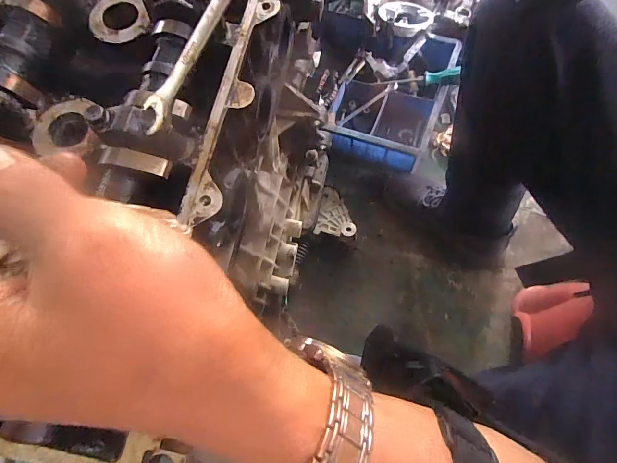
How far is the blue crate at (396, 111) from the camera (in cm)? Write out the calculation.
Endpoints: (435, 34), (382, 167)
Real size: about 32.1 cm
Apparent size = sqrt((435 - 382)^2 + (167 - 34)^2) = 143 px
Focal length: about 350 px
Distance from the camera = focal length * real size / apparent size = 350 * 32.1 / 143 = 78.6 cm
